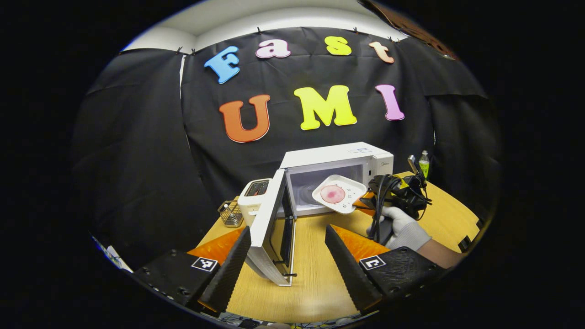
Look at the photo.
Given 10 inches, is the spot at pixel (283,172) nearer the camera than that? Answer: no
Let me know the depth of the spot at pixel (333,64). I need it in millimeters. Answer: 670 millimeters
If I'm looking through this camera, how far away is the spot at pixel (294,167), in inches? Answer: 17.9 inches
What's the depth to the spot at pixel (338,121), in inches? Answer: 30.8 inches
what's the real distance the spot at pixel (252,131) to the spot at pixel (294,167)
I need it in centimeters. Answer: 44.3 centimeters
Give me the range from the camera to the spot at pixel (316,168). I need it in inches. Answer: 17.9 inches
